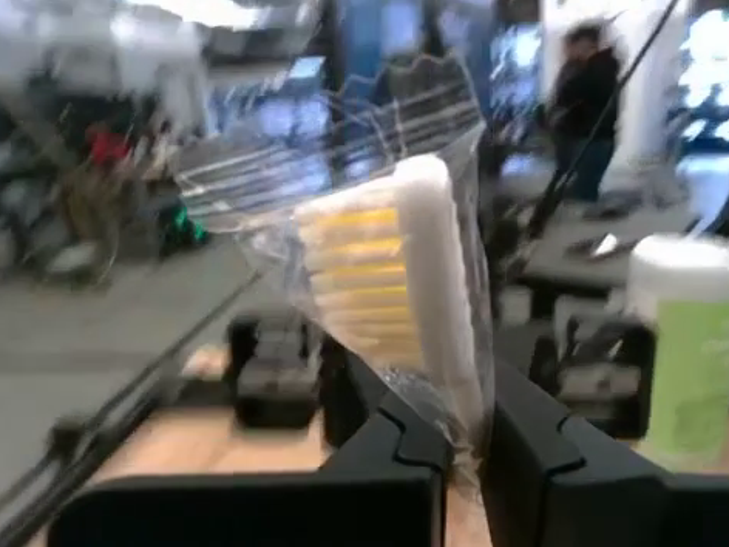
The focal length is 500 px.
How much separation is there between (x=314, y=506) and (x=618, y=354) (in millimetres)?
204

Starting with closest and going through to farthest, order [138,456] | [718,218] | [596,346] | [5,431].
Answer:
1. [596,346]
2. [718,218]
3. [138,456]
4. [5,431]

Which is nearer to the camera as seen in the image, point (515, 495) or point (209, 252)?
point (515, 495)

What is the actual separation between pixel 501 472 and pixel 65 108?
193.77 inches

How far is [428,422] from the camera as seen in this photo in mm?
72

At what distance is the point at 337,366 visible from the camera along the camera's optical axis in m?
0.199

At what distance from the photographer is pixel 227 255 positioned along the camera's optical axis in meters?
4.718

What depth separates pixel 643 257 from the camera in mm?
451

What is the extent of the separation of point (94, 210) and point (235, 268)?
1.239m

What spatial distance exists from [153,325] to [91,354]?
0.409 meters

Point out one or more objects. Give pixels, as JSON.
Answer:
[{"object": "wrapped toothbrush", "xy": [403, 291]}]

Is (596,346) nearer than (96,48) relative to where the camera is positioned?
Yes

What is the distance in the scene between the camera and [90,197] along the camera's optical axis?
14.153 feet

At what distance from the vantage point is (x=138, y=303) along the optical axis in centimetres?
367.9

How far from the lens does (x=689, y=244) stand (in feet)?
1.512

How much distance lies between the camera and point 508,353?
0.608 ft

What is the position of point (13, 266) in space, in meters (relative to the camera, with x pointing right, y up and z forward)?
(-2.772, 0.053, 4.201)

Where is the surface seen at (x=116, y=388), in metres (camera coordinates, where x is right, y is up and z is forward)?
(-1.203, -0.563, 2.540)
